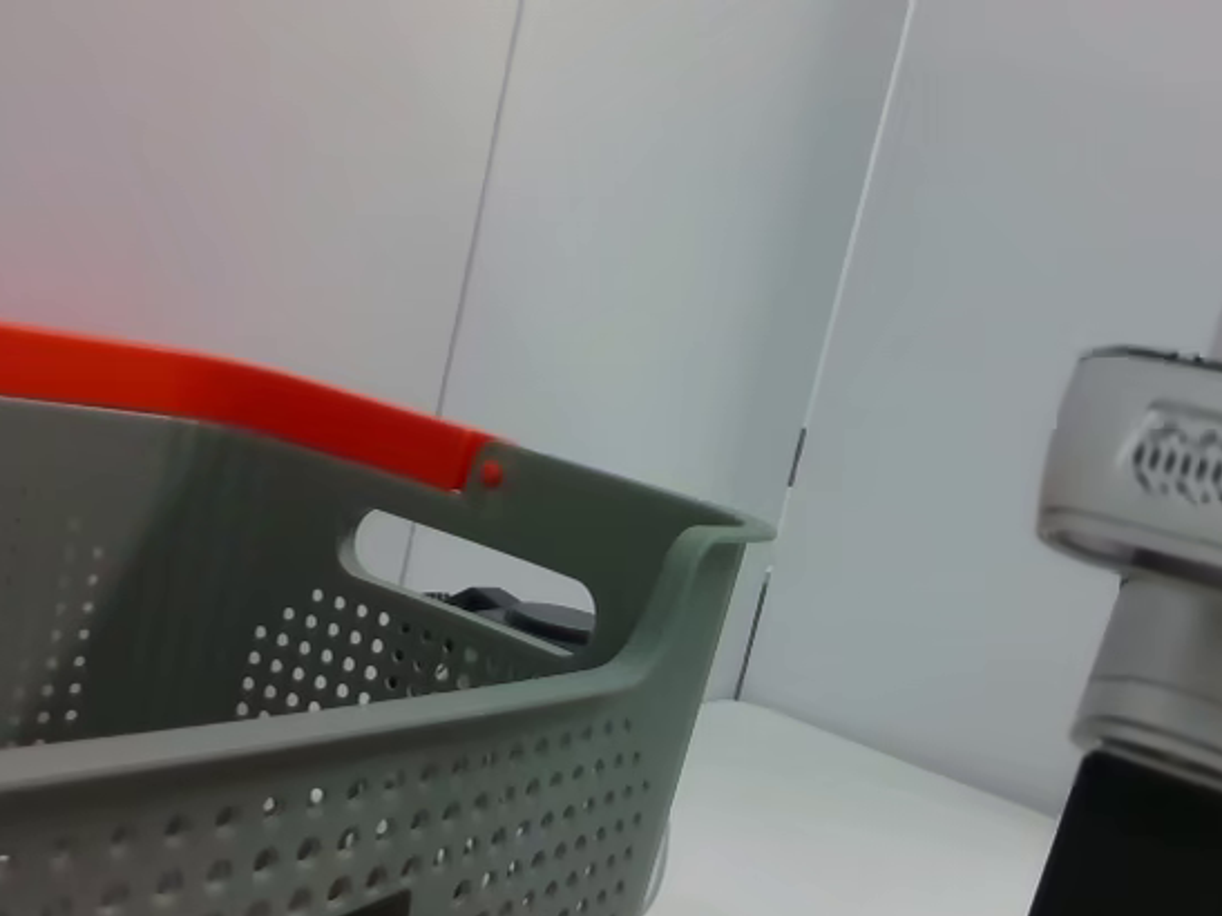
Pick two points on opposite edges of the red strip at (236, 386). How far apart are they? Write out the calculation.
True size ≈ 2.4 cm
Edges: (229, 425), (242, 362)
Apparent size = √((242 − 229)² + (425 − 362)²) = 64 px
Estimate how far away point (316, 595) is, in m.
0.501
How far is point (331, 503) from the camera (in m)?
0.499
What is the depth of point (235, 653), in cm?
51.0
